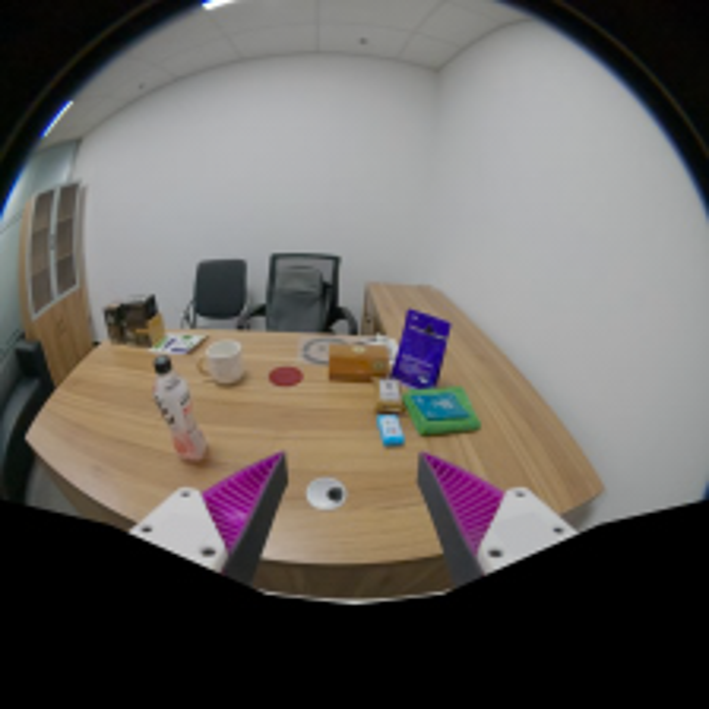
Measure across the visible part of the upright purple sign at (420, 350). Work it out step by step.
Actual size: about 10.6 cm
Endpoints: (401, 345), (441, 356)
Apparent size = sqrt((441 - 401)^2 + (356 - 345)^2) = 41 px
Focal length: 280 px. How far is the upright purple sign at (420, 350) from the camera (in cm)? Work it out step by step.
Distance = focal length * actual size / apparent size = 280 * 10.6 / 41 = 72.4 cm
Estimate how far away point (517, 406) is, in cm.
66.6
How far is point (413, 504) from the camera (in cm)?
41.2
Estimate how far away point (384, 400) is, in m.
0.613
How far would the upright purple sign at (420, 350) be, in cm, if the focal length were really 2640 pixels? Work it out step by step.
Distance = focal length * actual size / apparent size = 2640 * 10.6 / 41 = 682.5 cm
